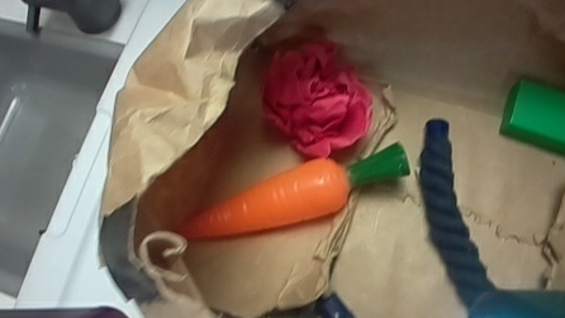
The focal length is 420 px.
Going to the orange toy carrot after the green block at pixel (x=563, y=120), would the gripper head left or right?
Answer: Left.
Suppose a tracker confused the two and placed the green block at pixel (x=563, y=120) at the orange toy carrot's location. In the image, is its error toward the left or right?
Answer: Left.
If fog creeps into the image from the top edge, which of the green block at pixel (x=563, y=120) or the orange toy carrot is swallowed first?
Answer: The green block.
